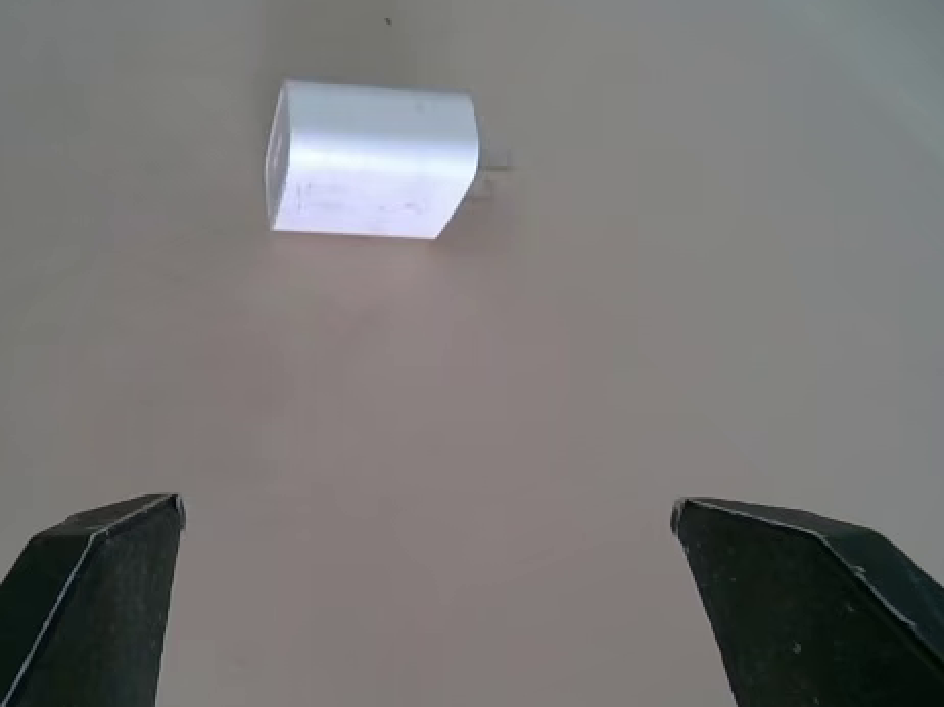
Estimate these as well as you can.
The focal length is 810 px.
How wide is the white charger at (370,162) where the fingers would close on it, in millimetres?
It measures about 38 mm.
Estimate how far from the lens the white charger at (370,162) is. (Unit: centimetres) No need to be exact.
20 cm from the camera.
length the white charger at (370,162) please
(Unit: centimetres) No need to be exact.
I'd put the white charger at (370,162) at 5 cm.
